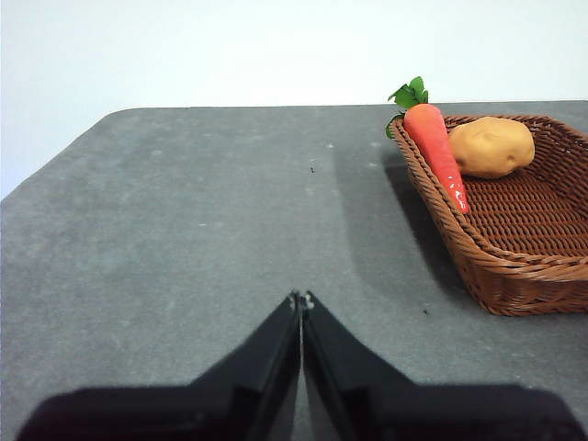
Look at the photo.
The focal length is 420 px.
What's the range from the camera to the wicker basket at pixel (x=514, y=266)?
~24.0 cm
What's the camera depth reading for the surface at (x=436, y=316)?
~29.0 cm
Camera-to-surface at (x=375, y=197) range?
~43.8 cm
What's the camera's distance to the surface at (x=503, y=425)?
~5.2 cm
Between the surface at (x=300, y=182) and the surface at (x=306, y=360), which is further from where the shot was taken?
the surface at (x=300, y=182)
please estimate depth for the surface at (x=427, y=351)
~26.5 cm
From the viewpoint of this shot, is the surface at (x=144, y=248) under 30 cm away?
no
